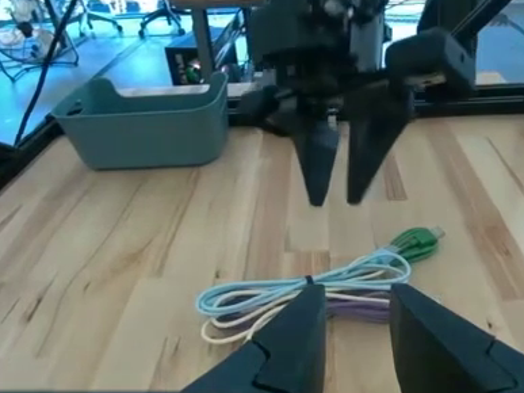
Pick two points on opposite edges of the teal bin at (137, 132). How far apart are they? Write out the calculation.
Actual size ≈ 20.1 cm
Opposite edges: (62, 126), (227, 118)
Size in the image = √((227 − 62)² + (126 − 118)²) = 165 px
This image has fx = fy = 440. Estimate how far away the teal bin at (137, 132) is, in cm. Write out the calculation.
Distance from the camera = focal length × actual size / size in the image = 440 × 20.1 / 165 = 53.6 cm
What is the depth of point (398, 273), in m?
0.373
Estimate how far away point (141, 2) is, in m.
4.586
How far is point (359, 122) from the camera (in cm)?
32.2
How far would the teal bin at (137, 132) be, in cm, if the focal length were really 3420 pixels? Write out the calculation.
Distance from the camera = focal length × actual size / size in the image = 3420 × 20.1 / 165 = 416.6 cm
